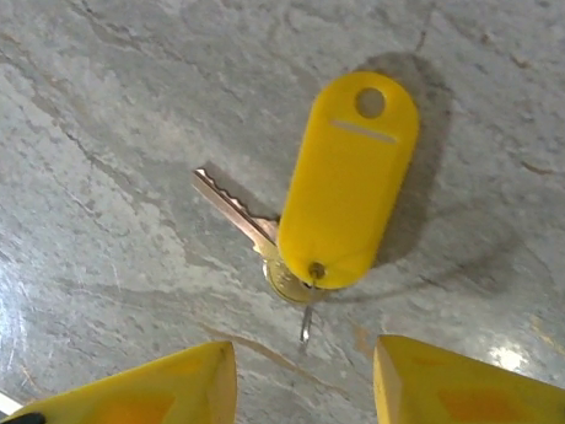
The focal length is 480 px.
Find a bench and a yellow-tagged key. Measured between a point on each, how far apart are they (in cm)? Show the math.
Bench: pixel (544, 20), depth ≈ 8.6 cm
Yellow-tagged key: pixel (340, 186), depth ≈ 9.6 cm
Gap in the image plane ≈ 4.7 cm
Depth gap = 9.6 − 8.6 = 1.0 cm
Distance = √(gap in the image plane² + depth gap²) = √(4.7² + 1.0²) = 4.8 cm
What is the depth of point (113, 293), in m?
0.13
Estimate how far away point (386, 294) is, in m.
0.11
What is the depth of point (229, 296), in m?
0.12
